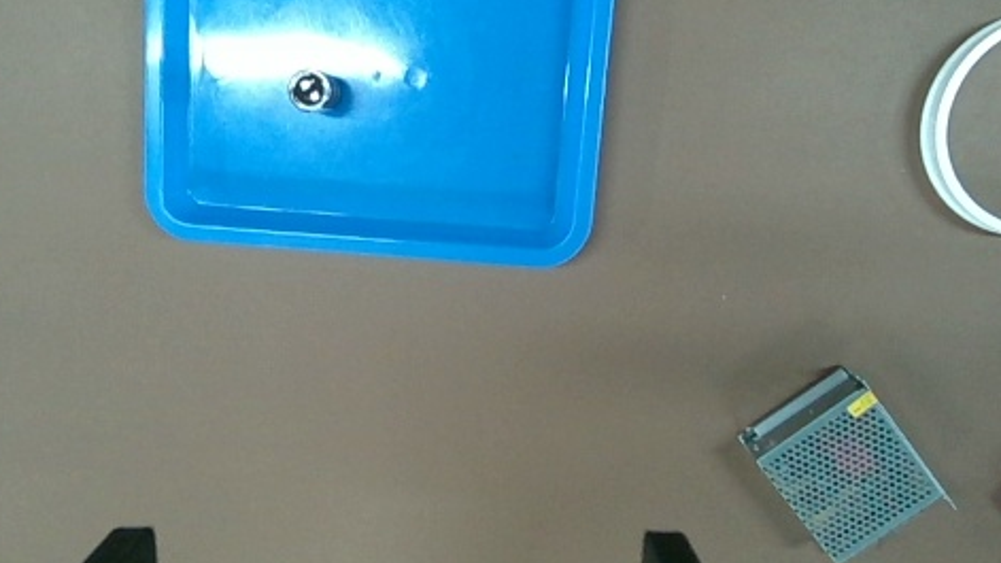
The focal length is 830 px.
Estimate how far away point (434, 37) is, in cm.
61.2
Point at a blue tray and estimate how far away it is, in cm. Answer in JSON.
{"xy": [381, 54], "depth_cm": 61.6}
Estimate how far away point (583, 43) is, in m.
0.594
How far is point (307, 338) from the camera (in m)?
0.657
